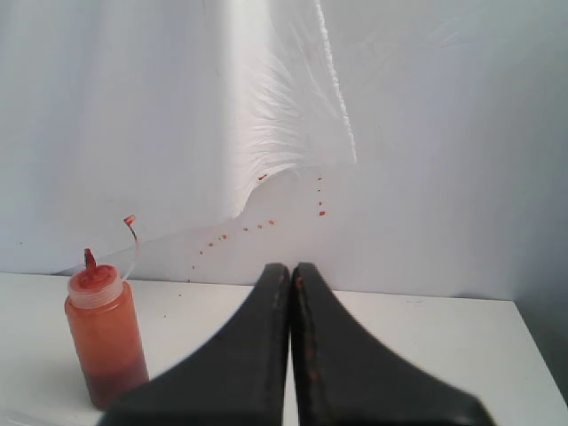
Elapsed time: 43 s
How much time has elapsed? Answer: 43 seconds
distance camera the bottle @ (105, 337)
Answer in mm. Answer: Somewhere near 483 millimeters.
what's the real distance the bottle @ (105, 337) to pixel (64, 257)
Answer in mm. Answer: About 346 millimeters, straight-line.
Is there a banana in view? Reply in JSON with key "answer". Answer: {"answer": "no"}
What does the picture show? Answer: A red squeeze bottle stands on a white surface at the left, with a dark gripper in front and a red-spotted white wall and a hanging translucent sheet behind.
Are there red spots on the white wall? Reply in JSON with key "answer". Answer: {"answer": "yes"}
